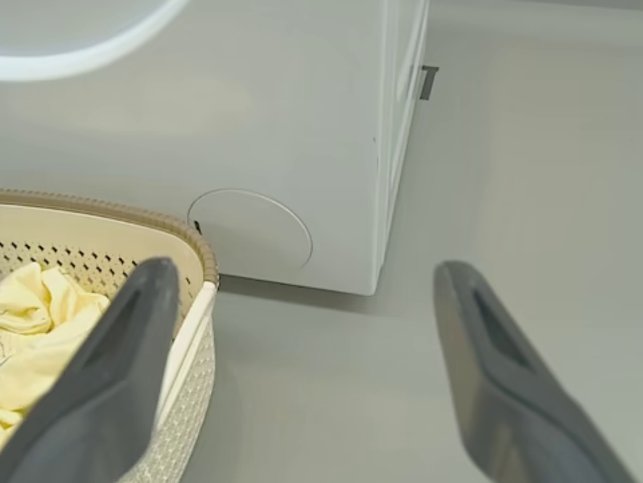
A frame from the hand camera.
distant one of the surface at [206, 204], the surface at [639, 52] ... the surface at [639, 52]
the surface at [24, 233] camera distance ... 505 mm
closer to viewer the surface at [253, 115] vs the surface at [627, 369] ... the surface at [253, 115]
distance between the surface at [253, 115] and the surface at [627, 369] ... 362 mm
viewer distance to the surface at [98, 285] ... 532 mm
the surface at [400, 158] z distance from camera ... 625 mm
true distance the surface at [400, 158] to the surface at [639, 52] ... 462 mm
